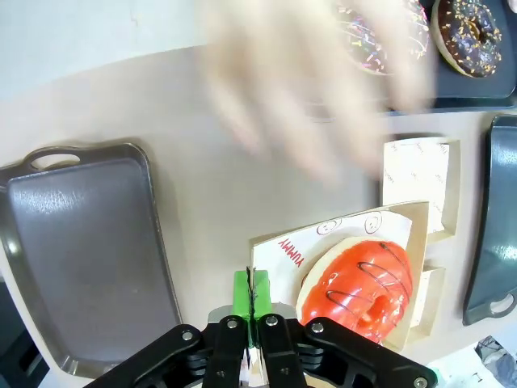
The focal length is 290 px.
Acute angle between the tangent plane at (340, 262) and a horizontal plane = 27°
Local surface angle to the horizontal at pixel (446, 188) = 2°
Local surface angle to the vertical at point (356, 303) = 74°
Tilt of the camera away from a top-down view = 13°
